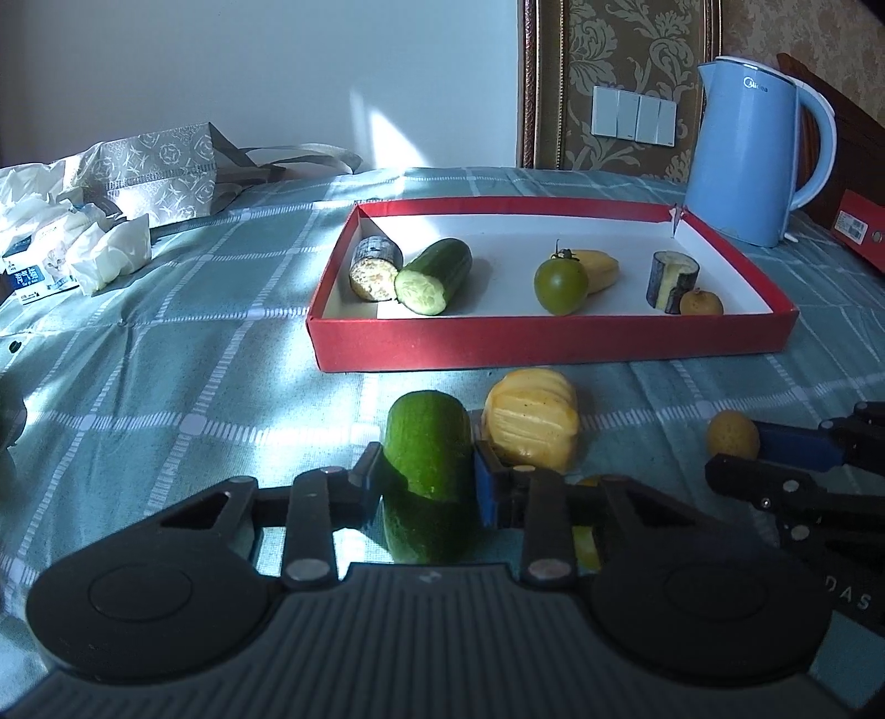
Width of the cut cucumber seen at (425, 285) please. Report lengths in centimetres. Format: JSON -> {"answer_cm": 3.1}
